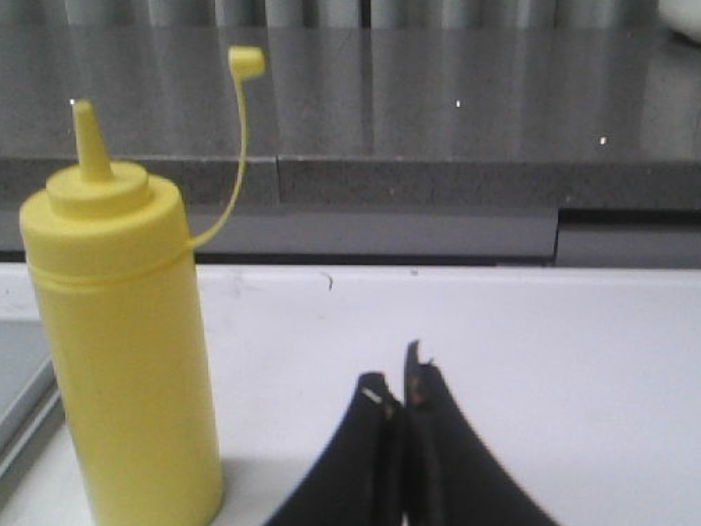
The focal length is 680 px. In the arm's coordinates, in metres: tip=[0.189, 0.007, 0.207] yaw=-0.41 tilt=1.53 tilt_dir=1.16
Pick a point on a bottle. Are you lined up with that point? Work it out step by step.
Bottle: pixel (107, 239)
Spot straight below the gripper: below the image
Offset right in the image ≈ -0.111 m
Offset up in the image ≈ 0.142 m
Image right, in the arm's axes = (cos(yaw), sin(yaw)) = (cos(-0.41), sin(-0.41)) = (0.917, -0.399)
Image up, in the arm's axes = (-sin(yaw), cos(yaw)) = (0.399, 0.917)
Move = offset right × image right + offset up × image up = -0.111 × (0.917, -0.399) + 0.142 × (0.399, 0.917) = (-0.045, 0.175) m
Target = tip + move = (0.189, 0.007) + (-0.045, 0.175) = (0.144, 0.182) m
Length of the move = √((-0.045)² + 0.175²) = 0.181 m
Lined up (within 0.02 m)? 0.181 ≥ 0.02, so no
